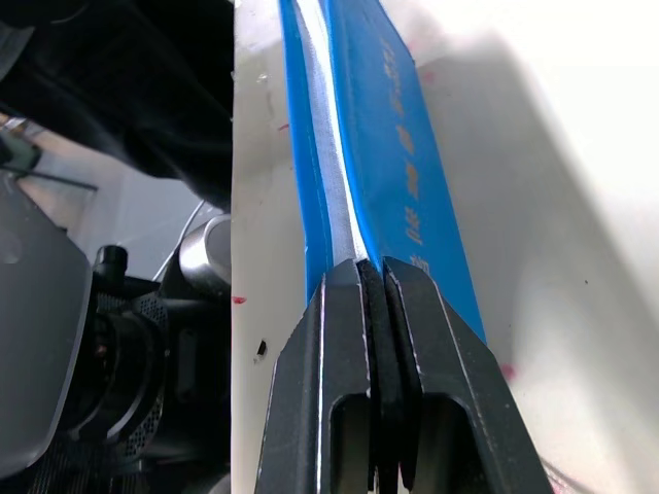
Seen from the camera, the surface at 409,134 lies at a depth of 16.3 cm.
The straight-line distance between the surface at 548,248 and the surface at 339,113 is 9.2 cm.
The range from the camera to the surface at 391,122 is 14.9 cm.
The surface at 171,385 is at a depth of 29.6 cm.
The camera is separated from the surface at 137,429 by 28.2 cm.
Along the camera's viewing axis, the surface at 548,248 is 14.8 cm out.
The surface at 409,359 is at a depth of 6.1 cm.
